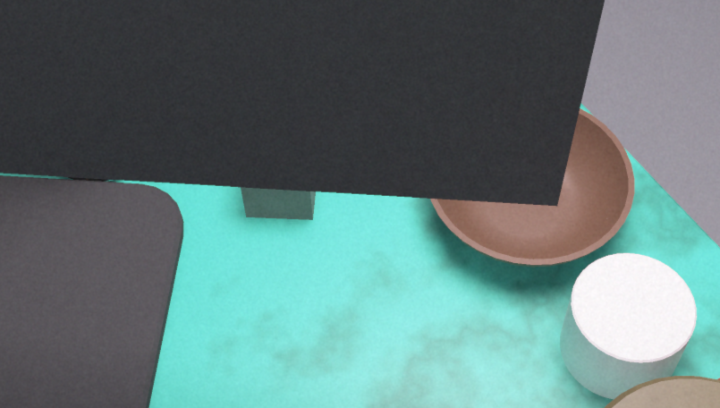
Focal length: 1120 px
Q: what is distance of point (652, 406) to the camera
(A) 341 mm (B) 155 mm (C) 105 mm (D) 230 mm
A: A
Q: Judging from the image, how far is point (398, 37) from the cylinder at (626, 323)?
(A) 209 mm (B) 525 mm (C) 132 mm (D) 331 mm
A: A
Q: Report the depth value at the cylinder at (626, 323).
(A) 478 mm (B) 259 mm
A: A
Q: How far away does point (616, 390) sit from the point where this was shot?
(A) 136 mm (B) 493 mm (C) 259 mm
A: B
Q: If I'm looking through this camera, how far away is point (689, 407)?
(A) 209 mm (B) 341 mm
A: B
